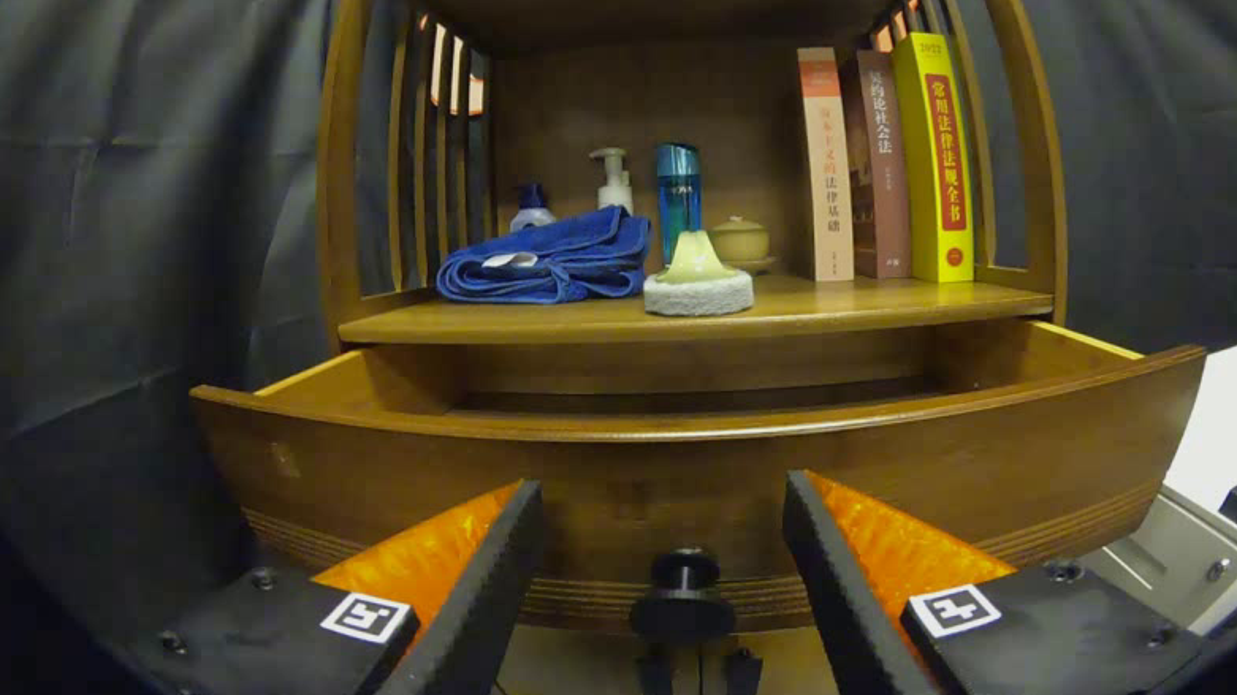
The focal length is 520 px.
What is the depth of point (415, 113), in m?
0.495
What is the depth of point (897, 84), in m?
0.477
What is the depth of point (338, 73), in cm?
34.5
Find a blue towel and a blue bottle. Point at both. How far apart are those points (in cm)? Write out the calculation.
Blue towel: at (591, 249), depth ≈ 46.9 cm
Blue bottle: at (677, 165), depth ≈ 61.8 cm
Gap across the image ≈ 15.4 cm
Depth gap = 61.8 − 46.9 = 14.9 cm
Distance = √(gap across the image² + depth gap²) = √(15.4² + 14.9²) = 21.4 cm
